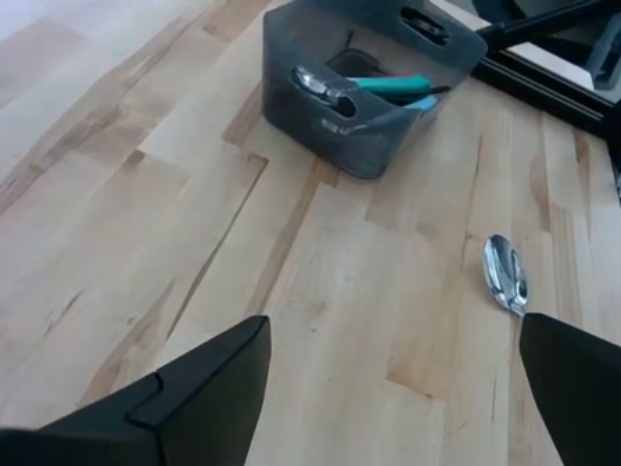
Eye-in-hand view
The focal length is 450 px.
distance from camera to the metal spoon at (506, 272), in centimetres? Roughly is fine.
Maybe 36 centimetres.
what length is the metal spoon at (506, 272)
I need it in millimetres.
67 millimetres, roughly.
